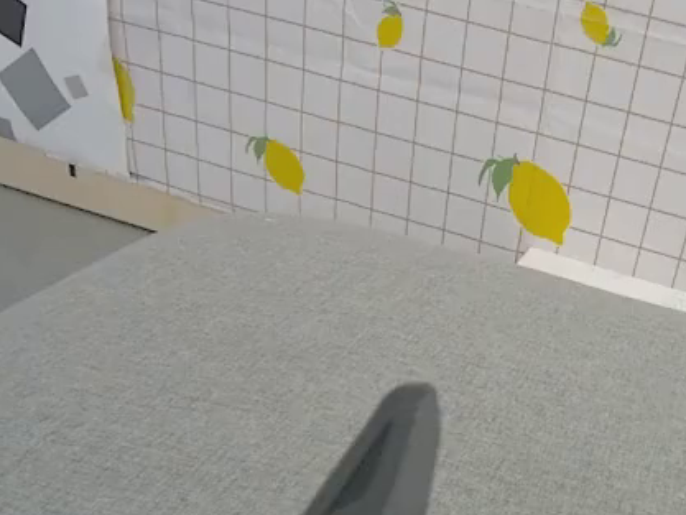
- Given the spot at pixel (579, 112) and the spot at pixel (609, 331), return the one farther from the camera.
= spot at pixel (579, 112)
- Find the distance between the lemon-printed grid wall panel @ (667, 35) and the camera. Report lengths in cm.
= 81.6
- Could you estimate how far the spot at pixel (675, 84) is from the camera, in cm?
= 82.9
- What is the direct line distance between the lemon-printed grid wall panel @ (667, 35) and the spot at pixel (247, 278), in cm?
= 59.8
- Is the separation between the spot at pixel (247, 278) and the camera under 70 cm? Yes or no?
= Yes
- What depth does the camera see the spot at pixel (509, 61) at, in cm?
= 91.1
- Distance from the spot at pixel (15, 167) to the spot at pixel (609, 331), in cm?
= 114.0
